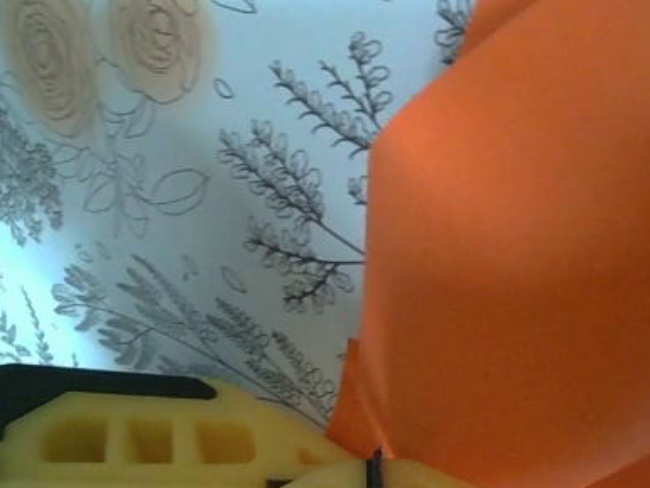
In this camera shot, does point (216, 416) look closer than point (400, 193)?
No

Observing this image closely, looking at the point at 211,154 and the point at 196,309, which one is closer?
the point at 211,154

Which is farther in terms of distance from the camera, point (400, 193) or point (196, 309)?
point (196, 309)

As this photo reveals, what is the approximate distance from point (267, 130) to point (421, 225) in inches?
1.44

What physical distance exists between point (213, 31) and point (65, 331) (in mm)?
116

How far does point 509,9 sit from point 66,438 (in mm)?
93

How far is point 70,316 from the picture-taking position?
187 millimetres

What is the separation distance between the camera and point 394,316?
9.3cm

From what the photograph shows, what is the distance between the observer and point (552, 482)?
84 mm

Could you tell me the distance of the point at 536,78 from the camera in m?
0.070

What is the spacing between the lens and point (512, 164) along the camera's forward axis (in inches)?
2.93

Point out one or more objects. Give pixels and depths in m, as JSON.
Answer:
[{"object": "sheet", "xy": [632, 211], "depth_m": 0.067}]

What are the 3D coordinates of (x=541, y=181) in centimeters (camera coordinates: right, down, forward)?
(2.4, -0.7, 7.3)

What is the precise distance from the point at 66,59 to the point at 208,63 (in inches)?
1.87

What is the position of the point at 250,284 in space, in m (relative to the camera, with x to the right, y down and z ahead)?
(-0.014, 0.008, 0.126)

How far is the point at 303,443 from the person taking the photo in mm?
118

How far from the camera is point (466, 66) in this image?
7.6 centimetres

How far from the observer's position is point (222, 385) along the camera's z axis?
0.414ft
